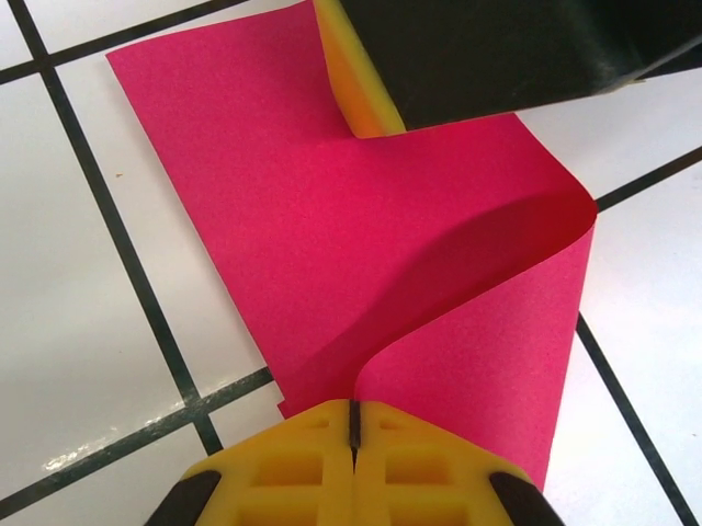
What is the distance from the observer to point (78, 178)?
0.363 feet

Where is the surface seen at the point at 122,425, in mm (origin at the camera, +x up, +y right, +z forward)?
(-38, -54, 102)

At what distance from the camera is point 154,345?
0.347ft

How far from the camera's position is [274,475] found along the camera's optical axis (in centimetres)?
7.4

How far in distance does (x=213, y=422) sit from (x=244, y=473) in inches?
1.72

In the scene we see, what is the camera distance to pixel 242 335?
0.109 m

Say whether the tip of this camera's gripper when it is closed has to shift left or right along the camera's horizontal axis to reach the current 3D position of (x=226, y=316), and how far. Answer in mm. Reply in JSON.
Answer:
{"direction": "left", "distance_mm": 32}

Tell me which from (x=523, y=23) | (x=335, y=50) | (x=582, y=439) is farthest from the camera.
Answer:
(x=582, y=439)

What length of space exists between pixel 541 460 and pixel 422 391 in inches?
1.43

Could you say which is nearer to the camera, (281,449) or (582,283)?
(281,449)

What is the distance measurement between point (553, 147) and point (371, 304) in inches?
2.86

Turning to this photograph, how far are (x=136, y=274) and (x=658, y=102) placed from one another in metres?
0.162

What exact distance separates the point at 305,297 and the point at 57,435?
66 millimetres

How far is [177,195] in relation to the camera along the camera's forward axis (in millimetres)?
113

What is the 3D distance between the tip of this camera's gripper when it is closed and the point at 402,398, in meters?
0.015

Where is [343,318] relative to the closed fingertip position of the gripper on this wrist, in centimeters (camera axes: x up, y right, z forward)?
(2.1, -0.3, 1.6)

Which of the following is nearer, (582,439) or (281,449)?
(281,449)

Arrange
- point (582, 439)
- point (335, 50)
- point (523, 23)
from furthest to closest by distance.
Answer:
point (582, 439)
point (335, 50)
point (523, 23)

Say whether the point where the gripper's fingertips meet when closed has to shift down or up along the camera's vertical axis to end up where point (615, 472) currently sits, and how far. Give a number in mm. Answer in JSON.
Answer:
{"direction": "down", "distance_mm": 21}

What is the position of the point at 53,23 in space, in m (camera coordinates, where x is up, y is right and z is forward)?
(0.066, -0.080, 0.117)

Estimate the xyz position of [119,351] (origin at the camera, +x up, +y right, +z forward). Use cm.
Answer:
(-2.1, -5.6, 10.5)

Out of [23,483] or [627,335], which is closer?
[23,483]

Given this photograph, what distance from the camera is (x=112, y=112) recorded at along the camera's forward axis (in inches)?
4.51

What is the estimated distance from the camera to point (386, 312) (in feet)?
0.367

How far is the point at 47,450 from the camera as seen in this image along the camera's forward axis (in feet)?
0.325

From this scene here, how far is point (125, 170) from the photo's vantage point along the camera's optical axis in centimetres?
11.2
